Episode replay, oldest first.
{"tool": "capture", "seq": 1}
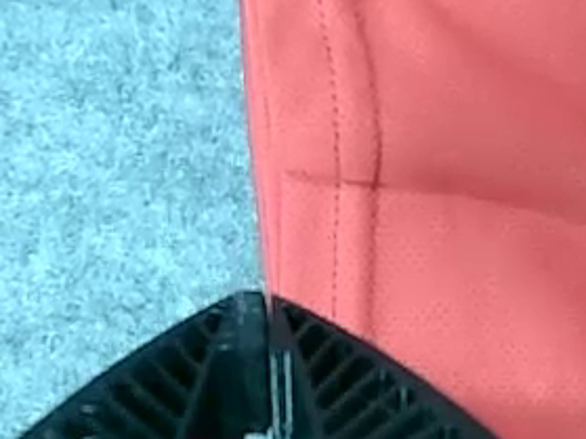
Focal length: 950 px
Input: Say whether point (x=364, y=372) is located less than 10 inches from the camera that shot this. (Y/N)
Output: Y
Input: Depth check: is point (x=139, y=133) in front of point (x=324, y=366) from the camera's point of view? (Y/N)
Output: N
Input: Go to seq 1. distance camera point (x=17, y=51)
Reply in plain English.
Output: About 7.1 inches.
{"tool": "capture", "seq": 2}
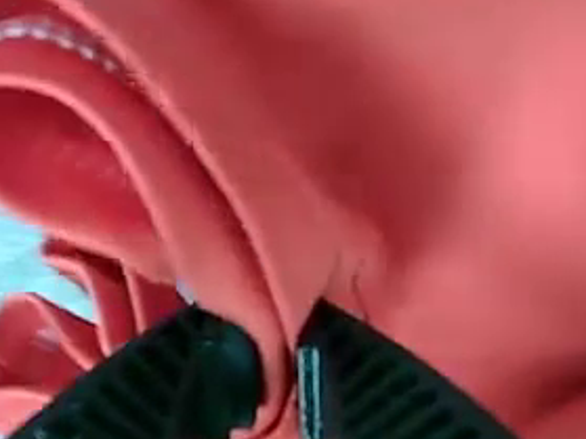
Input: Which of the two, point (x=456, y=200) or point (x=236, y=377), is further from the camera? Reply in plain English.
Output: Point (x=456, y=200) is further.
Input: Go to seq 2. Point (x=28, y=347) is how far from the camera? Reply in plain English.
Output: The depth is 7.7 inches.
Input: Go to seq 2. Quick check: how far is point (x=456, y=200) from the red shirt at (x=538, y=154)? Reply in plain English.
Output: That's roughly 0.7 inches.
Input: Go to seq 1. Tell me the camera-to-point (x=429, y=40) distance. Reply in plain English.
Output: Close to 6.6 inches.
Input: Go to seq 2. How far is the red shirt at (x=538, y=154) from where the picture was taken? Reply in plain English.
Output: The red shirt at (x=538, y=154) sits about 6.6 inches away.
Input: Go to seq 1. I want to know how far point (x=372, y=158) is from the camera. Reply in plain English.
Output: Somewhere near 6.7 inches.
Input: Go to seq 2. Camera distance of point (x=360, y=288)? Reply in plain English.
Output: It's about 6.8 inches away.
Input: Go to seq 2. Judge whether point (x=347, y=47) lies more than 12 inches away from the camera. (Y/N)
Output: N
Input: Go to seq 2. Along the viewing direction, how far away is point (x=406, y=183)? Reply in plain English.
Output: Around 6.8 inches.
